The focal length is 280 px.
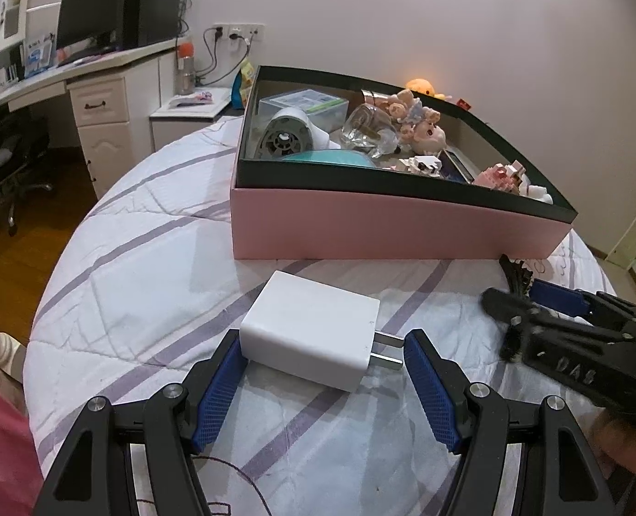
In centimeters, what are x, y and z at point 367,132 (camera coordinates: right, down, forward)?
(4.4, -11.2, 23.3)

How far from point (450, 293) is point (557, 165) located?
1.989 m

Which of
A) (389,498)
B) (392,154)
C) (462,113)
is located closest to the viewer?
(389,498)

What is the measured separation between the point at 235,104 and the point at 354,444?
4.194 feet

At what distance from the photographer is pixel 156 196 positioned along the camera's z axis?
0.557 feet

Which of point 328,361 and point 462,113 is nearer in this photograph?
point 328,361

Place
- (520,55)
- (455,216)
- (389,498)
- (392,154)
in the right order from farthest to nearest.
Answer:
(520,55), (392,154), (455,216), (389,498)

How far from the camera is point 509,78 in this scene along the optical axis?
100.2cm

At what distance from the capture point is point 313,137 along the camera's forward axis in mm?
172

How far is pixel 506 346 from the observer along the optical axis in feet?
0.442

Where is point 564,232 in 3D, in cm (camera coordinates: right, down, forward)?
(22.2, -2.3, 18.3)

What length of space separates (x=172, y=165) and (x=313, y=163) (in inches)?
5.68

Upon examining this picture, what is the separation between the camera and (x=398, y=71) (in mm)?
1093

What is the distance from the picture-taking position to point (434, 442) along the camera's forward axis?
0.318ft

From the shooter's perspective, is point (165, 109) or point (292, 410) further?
point (165, 109)

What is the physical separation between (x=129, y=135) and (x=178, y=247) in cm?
102.6

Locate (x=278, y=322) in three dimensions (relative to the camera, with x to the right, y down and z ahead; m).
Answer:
(-0.015, 0.024, 0.104)

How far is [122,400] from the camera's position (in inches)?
3.34

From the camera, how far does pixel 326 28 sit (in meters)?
0.958

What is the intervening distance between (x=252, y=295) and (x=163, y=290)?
0.148 feet

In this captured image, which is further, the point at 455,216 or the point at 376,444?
the point at 455,216

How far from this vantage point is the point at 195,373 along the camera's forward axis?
3.16 inches

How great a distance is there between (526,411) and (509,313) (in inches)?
3.60
